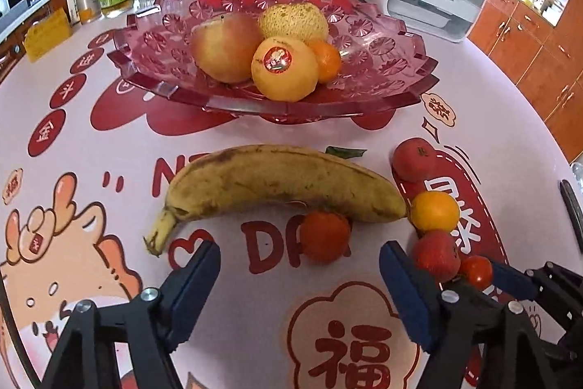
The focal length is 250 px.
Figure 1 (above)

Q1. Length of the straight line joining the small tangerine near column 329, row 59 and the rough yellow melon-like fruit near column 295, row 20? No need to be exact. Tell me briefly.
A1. 5 centimetres or so.

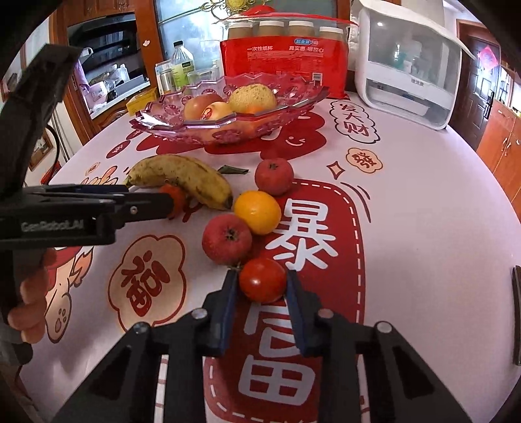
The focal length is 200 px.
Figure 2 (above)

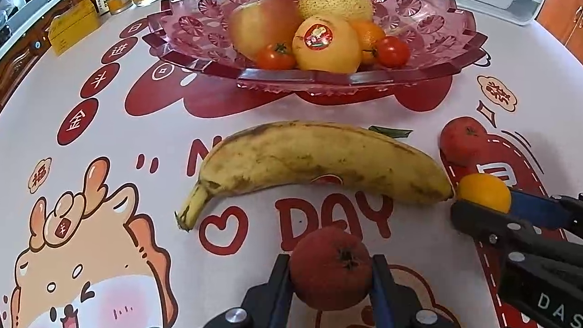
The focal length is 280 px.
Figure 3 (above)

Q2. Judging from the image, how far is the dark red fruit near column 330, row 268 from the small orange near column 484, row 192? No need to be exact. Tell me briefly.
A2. Estimated: 11 centimetres.

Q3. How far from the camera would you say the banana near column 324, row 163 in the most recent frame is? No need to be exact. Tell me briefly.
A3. 15 centimetres, roughly.

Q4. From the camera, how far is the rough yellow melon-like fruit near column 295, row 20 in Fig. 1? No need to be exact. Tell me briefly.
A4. Estimated at 20 centimetres.

